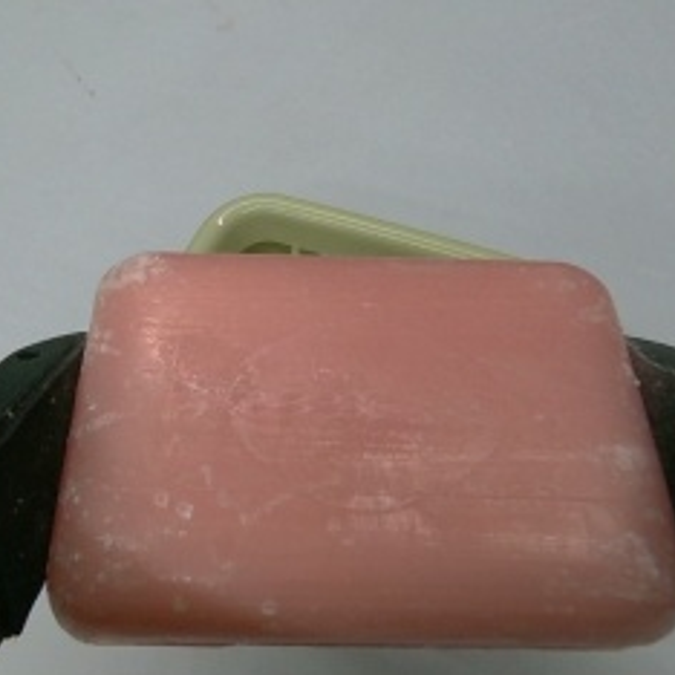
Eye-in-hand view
### Grasp planning: width of the pink soap bar?
4.9 cm

### Give me a length estimate for the pink soap bar.
7.1 cm

